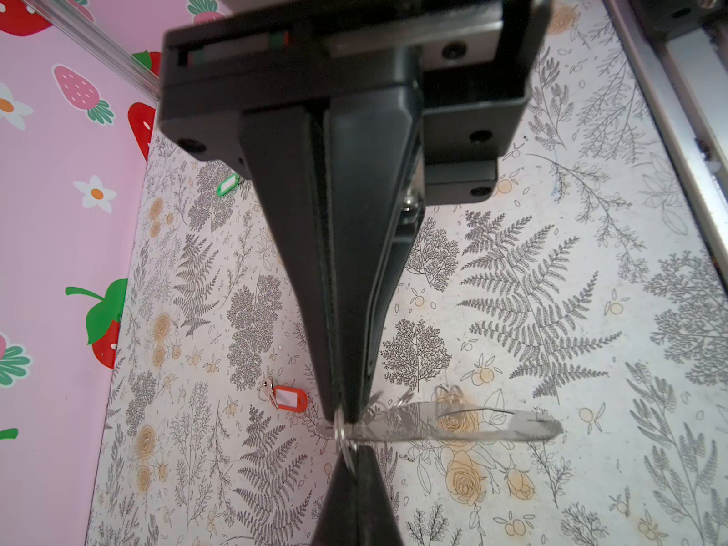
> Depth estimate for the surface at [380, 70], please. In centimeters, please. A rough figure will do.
7 cm
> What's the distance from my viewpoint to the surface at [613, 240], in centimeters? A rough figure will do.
23 cm
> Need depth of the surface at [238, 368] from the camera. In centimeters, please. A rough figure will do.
36 cm
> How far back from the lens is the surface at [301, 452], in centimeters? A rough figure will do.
30 cm
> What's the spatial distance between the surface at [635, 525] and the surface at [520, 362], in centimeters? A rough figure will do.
11 cm
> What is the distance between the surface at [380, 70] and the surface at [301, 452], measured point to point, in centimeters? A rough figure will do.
32 cm
